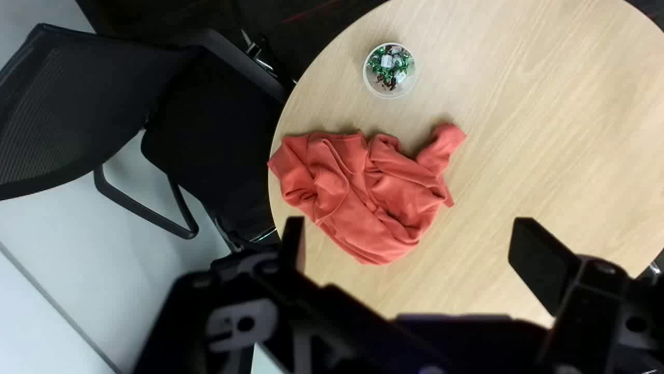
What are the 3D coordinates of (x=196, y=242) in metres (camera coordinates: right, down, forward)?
(-0.560, 0.219, 1.534)

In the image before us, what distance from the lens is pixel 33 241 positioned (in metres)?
0.968

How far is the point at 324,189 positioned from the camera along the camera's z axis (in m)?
0.787

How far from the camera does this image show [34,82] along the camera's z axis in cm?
64.5

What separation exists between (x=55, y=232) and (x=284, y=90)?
0.729m

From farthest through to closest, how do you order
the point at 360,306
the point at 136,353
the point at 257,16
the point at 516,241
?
the point at 257,16 > the point at 136,353 > the point at 516,241 > the point at 360,306

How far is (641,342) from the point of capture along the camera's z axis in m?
0.115

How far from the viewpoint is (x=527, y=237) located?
0.145m

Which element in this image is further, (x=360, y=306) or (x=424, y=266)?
(x=424, y=266)

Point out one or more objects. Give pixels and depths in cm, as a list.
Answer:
- red cloth (363, 192): 79.5 cm

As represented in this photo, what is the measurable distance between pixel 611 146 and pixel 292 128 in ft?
2.151

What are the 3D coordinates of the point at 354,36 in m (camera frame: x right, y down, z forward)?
(0.036, -0.292, 0.731)

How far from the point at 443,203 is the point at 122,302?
0.985 metres

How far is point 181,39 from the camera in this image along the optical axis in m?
0.844

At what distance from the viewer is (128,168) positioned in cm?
136.0

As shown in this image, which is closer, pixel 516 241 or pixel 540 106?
pixel 516 241

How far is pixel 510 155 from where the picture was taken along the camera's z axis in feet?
2.643

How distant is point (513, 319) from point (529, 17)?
75.0cm
